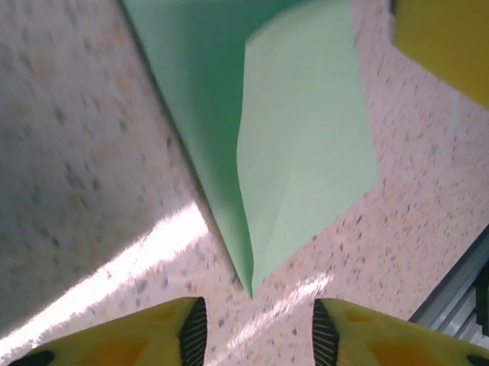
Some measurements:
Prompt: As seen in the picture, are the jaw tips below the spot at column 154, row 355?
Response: No.

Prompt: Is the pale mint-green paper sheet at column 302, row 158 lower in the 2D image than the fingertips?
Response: No.

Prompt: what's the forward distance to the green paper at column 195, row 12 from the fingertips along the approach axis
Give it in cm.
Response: Roughly 5.9 centimetres.

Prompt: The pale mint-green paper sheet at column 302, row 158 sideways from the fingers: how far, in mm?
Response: 18 millimetres right.

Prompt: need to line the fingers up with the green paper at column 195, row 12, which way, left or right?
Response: Left.

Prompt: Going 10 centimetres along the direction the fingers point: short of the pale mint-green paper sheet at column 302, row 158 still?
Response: No.

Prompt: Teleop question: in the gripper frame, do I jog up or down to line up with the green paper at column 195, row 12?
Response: Up.

